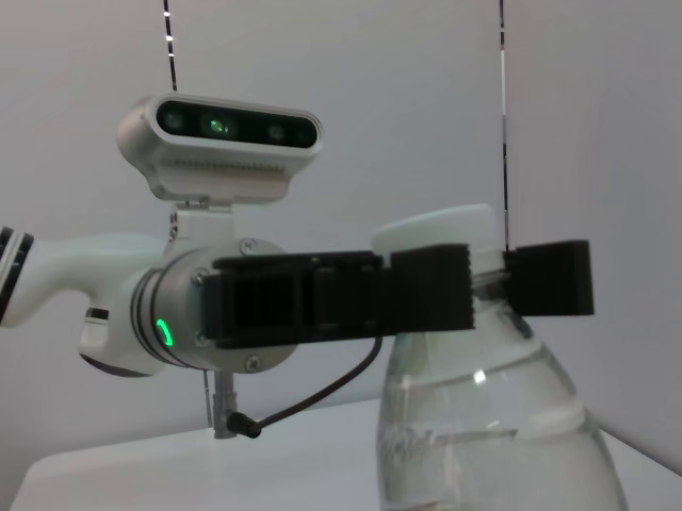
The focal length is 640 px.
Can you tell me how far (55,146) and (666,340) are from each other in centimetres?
63.9

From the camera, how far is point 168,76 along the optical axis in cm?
70.5

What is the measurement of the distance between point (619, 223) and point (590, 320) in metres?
0.12

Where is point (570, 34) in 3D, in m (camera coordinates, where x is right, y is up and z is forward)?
(0.232, 0.233, 0.680)

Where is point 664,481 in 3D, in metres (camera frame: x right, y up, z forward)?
(0.279, -0.198, 0.574)

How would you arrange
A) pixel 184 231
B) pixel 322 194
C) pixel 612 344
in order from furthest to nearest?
pixel 322 194
pixel 612 344
pixel 184 231

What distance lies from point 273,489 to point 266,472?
0.04m

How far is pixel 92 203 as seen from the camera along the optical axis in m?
0.70

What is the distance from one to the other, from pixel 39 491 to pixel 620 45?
2.306ft

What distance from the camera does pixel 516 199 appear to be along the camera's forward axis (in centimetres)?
80.5

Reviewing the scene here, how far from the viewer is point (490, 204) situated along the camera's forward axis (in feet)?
2.68

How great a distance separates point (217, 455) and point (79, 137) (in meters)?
0.37

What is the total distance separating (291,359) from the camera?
0.79 meters

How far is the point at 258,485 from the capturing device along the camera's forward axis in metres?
0.61

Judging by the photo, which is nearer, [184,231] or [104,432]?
[184,231]

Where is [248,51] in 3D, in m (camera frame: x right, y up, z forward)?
(-0.110, 0.230, 0.722)

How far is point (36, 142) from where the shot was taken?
679 millimetres

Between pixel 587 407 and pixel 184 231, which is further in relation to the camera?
pixel 587 407

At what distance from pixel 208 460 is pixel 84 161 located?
1.123 feet

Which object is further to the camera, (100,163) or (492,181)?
(492,181)

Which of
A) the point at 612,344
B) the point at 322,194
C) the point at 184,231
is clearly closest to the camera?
the point at 184,231

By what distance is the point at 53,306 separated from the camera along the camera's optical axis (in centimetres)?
71.0

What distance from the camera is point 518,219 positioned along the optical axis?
0.81m
